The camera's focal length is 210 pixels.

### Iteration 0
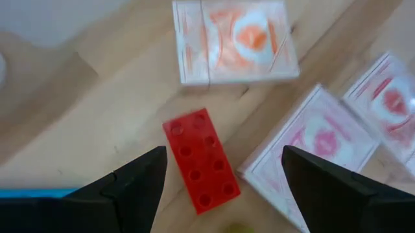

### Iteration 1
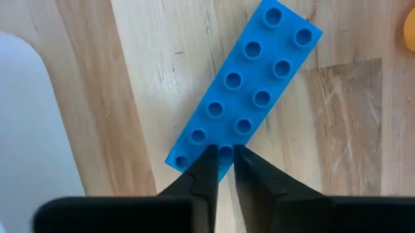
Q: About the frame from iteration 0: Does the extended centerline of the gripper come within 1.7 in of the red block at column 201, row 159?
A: Yes
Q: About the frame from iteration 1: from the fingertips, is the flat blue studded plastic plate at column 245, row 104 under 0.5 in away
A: No
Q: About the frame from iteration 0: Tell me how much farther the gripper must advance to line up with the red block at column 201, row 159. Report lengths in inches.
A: 1.0 in
